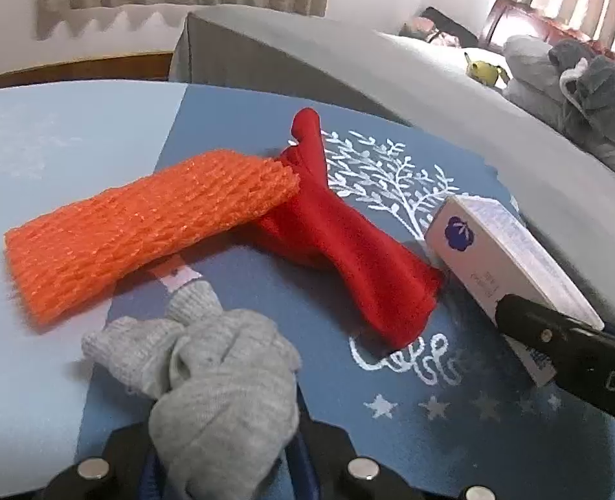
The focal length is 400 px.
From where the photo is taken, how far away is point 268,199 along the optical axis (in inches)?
7.23

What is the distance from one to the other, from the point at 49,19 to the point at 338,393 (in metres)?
2.045

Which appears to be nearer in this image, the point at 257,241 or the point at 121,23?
the point at 257,241

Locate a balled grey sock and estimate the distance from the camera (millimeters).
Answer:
[220, 393], 82 millimeters

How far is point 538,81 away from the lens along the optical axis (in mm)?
1297

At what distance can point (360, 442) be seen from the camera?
13.3 cm

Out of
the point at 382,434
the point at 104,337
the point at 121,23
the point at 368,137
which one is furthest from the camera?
the point at 121,23

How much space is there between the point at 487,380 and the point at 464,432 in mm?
35

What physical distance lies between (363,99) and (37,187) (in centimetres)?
69.5

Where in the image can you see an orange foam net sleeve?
(149, 221)

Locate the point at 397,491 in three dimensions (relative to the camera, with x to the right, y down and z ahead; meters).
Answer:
(0.020, 0.046, 0.067)

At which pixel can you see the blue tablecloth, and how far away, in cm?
(453, 458), 13.6 cm

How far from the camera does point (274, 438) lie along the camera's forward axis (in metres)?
0.081

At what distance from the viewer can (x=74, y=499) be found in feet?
0.172

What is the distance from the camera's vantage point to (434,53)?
171.8 cm

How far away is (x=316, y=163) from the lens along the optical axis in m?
0.227

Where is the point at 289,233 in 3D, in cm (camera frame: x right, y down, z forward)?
(-0.8, -0.8, 18.3)

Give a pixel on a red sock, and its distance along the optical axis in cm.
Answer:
(349, 250), 17.4 cm

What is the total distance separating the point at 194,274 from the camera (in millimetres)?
175

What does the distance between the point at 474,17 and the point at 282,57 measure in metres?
2.276

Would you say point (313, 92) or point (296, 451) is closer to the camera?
point (296, 451)
